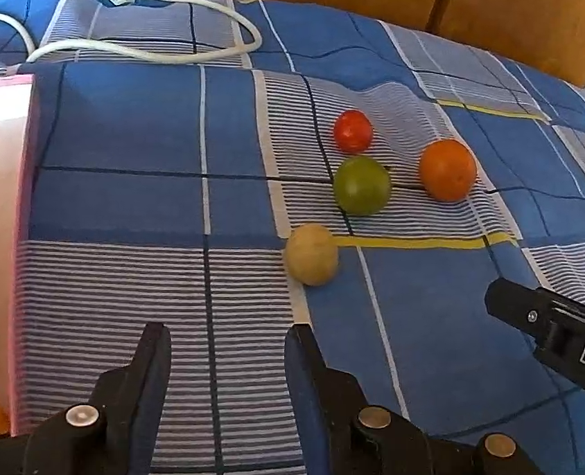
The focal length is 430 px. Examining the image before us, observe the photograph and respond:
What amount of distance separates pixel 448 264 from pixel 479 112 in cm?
20.5

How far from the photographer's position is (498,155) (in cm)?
32.9

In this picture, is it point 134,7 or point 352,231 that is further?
point 134,7

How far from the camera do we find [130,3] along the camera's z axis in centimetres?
36.0

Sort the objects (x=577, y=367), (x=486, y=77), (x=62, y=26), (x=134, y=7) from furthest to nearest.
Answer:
1. (x=486, y=77)
2. (x=134, y=7)
3. (x=62, y=26)
4. (x=577, y=367)

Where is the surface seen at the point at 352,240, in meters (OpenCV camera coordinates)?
(0.032, 0.002, 0.228)

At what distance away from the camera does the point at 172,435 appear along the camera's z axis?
142 mm

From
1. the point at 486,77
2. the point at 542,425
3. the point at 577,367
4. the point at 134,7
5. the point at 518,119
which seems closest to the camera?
the point at 577,367

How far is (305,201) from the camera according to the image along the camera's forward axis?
9.49 inches

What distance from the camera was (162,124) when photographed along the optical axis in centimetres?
25.0

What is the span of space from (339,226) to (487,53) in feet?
1.34

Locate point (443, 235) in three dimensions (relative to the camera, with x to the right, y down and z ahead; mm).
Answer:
(92, -1, 248)

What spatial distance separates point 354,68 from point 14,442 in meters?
0.35

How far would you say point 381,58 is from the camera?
13.97 inches

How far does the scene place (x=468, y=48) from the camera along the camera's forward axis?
46.3cm

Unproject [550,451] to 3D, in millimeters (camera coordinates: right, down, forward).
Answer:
(134, 106, 165)

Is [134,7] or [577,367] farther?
[134,7]

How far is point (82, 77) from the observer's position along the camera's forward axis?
9.50 inches

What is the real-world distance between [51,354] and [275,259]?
113mm

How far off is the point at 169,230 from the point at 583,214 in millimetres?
334

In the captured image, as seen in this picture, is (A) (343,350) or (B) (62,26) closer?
(A) (343,350)

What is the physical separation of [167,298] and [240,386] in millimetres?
51

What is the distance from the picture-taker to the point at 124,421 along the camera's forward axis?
7.4 centimetres
